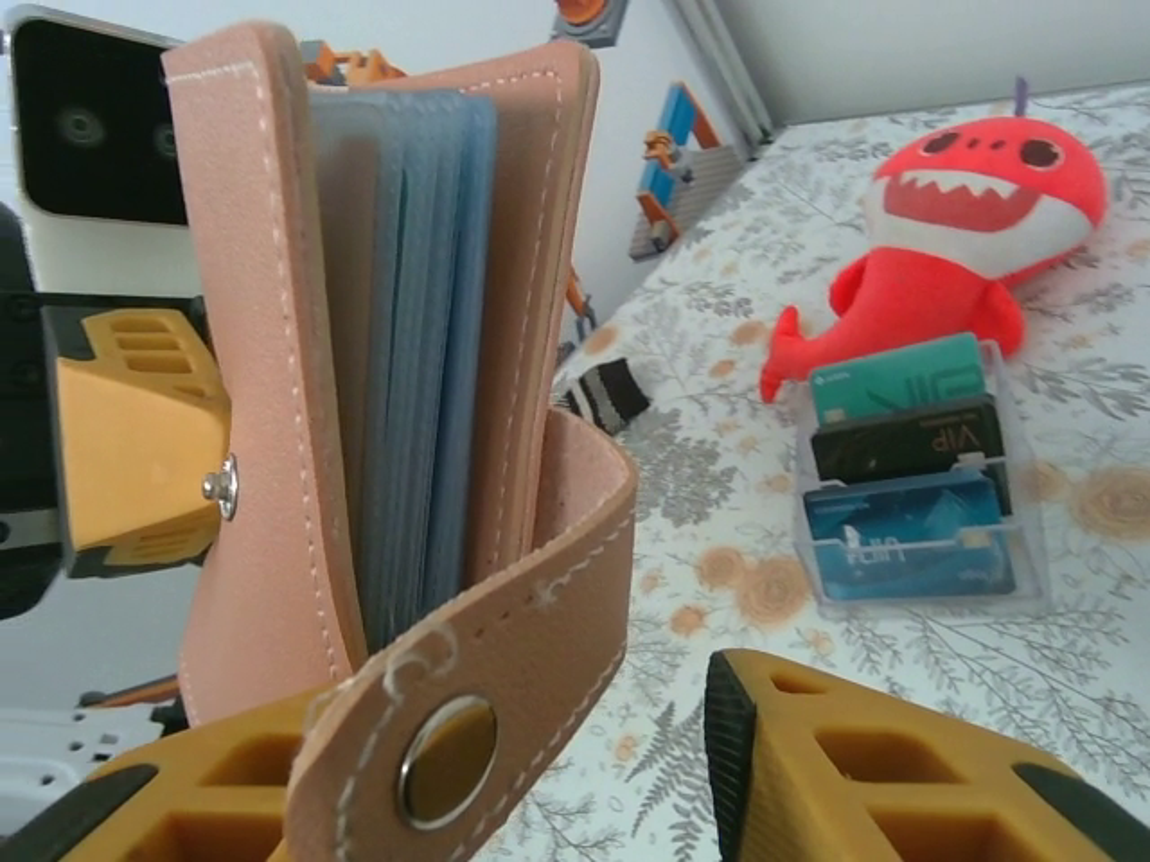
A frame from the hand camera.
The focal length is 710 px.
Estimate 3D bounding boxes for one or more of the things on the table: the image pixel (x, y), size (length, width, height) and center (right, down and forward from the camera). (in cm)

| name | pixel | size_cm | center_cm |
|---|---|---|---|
| clear plastic tray | [1021, 530] | [11.5, 11.0, 4.5] | [17.1, 4.5, 36.1] |

